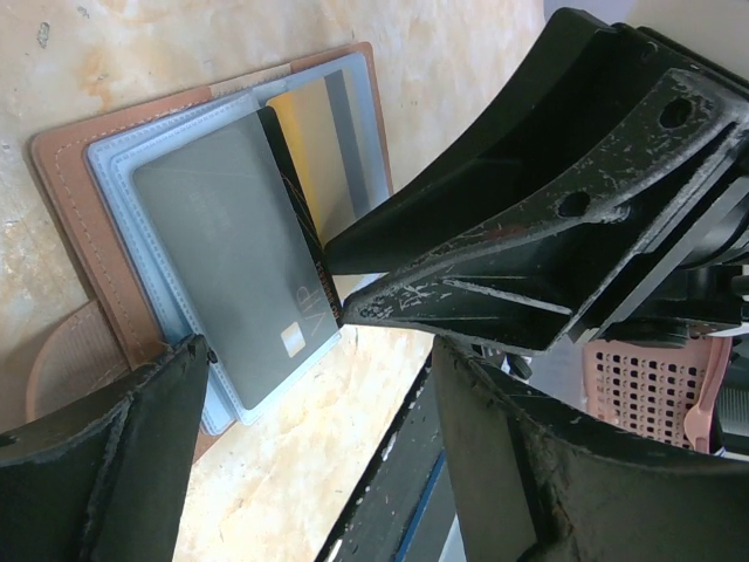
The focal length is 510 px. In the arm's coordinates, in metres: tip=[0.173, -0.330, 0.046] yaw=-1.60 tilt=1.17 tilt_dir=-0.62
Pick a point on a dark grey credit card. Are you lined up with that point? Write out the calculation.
Dark grey credit card: pixel (218, 252)
Where the gripper would land, going straight down: (251, 340)
Error right in the image ≈ -0.015 m
Error up in the image ≈ 0.029 m
Image right, in the arm's axes = (cos(yaw), sin(yaw)) = (cos(-1.60), sin(-1.60)) = (-0.029, -1.000)
Image up, in the arm's axes = (-sin(yaw), cos(yaw)) = (1.000, -0.029)
Move = error right * image right + error up * image up = -0.015 * (-0.029, -1.000) + 0.029 * (1.000, -0.029) = (0.029, 0.014) m
Target = tip + move = (0.173, -0.330) + (0.029, 0.014) = (0.202, -0.316) m
Length of the move = sqrt(0.029^2 + 0.014^2) = 0.032 m
Lined up (within 0.02 m)? 0.032 >= 0.02, so no
